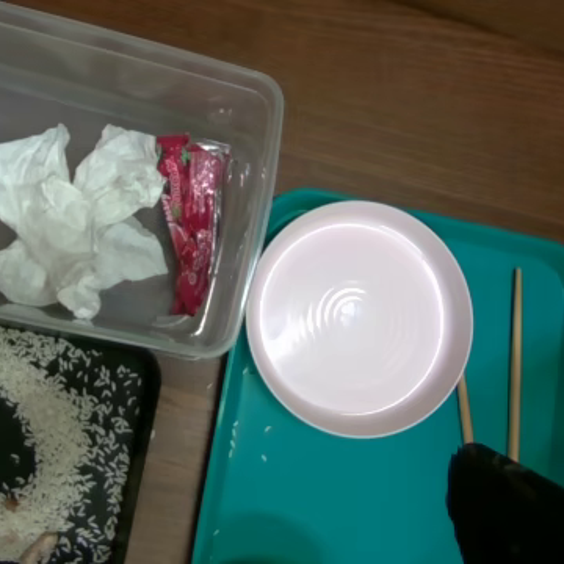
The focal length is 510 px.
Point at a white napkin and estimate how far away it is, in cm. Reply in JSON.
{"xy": [83, 249], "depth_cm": 36.1}
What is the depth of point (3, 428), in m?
0.379
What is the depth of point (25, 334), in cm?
38.8
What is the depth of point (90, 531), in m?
0.378
